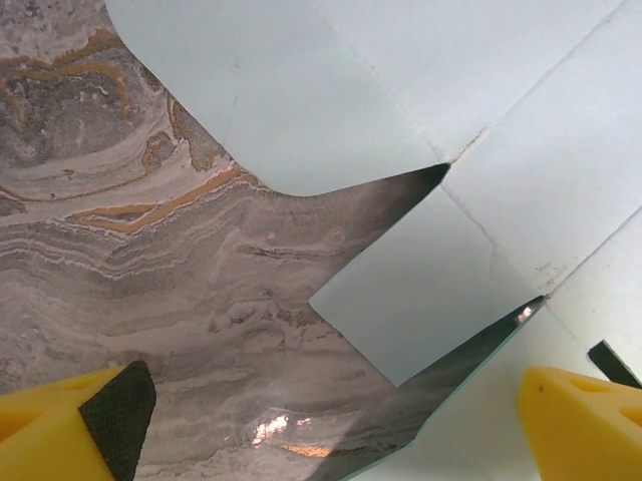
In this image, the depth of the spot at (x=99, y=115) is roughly 9.6 cm.
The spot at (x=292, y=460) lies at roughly 10.8 cm from the camera.
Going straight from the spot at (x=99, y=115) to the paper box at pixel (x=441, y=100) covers 8.4 cm.
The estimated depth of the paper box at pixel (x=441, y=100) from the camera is 9.6 cm.
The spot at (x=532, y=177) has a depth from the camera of 9.7 cm.
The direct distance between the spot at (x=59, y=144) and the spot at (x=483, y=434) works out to 13.2 cm.
